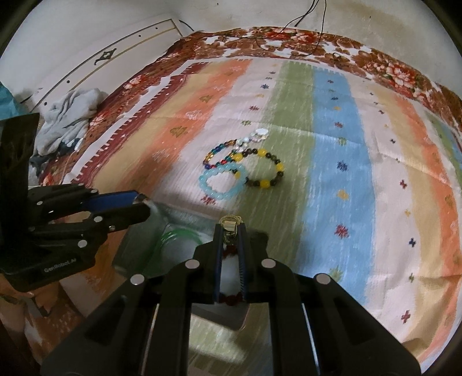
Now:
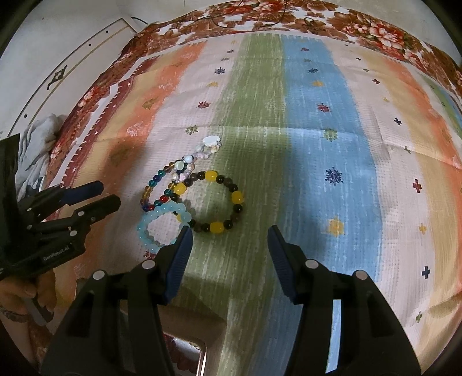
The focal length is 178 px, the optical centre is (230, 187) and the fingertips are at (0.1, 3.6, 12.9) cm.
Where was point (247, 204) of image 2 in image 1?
[286, 173]
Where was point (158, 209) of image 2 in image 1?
[220, 167]
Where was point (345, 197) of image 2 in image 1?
[349, 179]
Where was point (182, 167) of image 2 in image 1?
[241, 143]
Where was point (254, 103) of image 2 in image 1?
[291, 114]
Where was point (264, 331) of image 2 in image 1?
[295, 262]
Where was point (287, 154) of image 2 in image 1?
[312, 148]
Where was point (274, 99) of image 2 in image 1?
[305, 114]
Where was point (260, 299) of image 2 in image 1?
[292, 236]
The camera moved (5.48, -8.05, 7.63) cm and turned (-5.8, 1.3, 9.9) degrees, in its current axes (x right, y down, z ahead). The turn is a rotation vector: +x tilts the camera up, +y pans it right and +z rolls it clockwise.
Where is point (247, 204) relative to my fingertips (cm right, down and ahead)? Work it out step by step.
Match in image 1: (286, 173)
Lens distortion: small
Without the rotation = (286, 173) rotated by (5.8, -1.3, -9.9) degrees = (278, 146)
Shift in y = 146 − 204 = -58 px
Pixels from centre = 146 − 187 = -41 px
Depth = (focal length × move down − pixels from centre × move ahead) / shift = (178 × (-8.05) − (-41) × 7.63) / (-58) = (-1432.9 − (-312.83)) / (-58) = -1120.07 / (-58) = 19.3 cm
Right of the camera = (x − centre x) × depth / focal length = (247 − 230) × 19.3 / 178 = 1.8 cm
Down from the camera = (y − centre y) × depth / focal length = (204 − 187) × 19.3 / 178 = 1.8 cm
From the fingertips = (right, down, depth) − fingertips = (1.8, 1.8, 19.3) − (0.1, 3.6, 12.9) = (1.7, -1.8, 6.4) cm
Would the fingertips close on that exact spot? no
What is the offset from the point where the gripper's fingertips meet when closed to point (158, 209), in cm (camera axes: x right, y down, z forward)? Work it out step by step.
Match in image 1: (220, 167)
Lens distortion: small
Without the rotation = (220, 167) rotated by (5.8, -1.3, -9.9) degrees = (211, 151)
Shift in y = 151 − 209 = -58 px
Pixels from centre = 151 − 187 = -36 px
Depth = (focal length × move down − pixels from centre × move ahead) / shift = (178 × (-8.05) − (-36) × 7.63) / (-58) = (-1432.9 − (-274.68)) / (-58) = -1158.22 / (-58) = 20.0 cm
Right of the camera ≈ -8.8 cm
Down from the camera ≈ 2.6 cm
From the fingertips = (right, down, depth) − fingertips = (-8.8, 2.6, 20.0) − (0.1, 3.6, 12.9) = (-8.9, -1.0, 7.1) cm
Would the fingertips close on that exact spot? no
